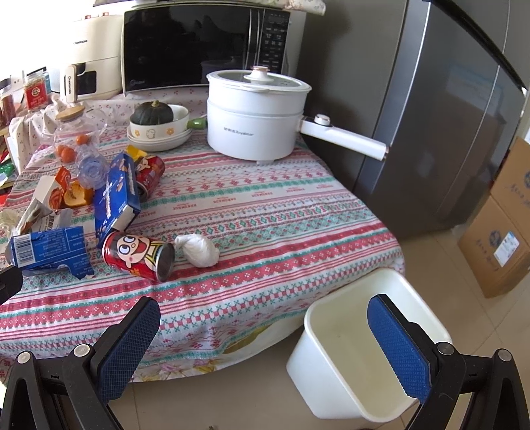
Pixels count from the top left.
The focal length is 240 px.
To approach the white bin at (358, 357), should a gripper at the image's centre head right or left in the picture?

right

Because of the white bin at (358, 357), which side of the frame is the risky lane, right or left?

right

